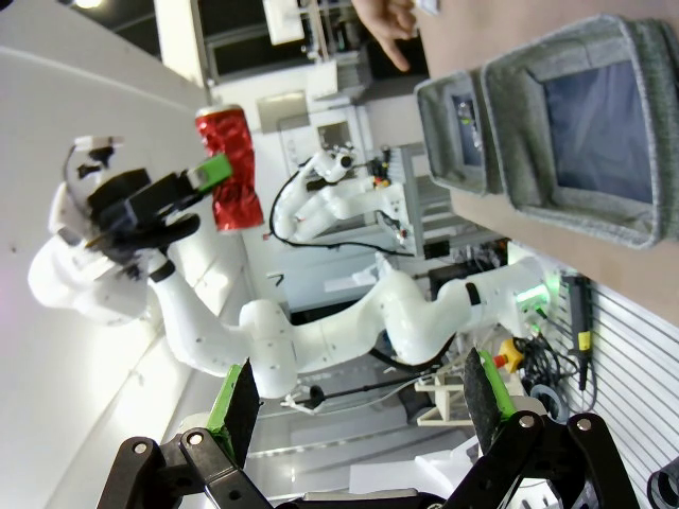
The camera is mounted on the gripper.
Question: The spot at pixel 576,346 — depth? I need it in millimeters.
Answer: 691

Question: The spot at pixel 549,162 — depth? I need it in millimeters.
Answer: 497

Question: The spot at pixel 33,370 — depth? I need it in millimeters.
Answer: 1319

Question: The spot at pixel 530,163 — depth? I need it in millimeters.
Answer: 509

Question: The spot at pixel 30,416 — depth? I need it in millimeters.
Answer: 1212

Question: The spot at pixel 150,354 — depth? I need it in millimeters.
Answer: 2445

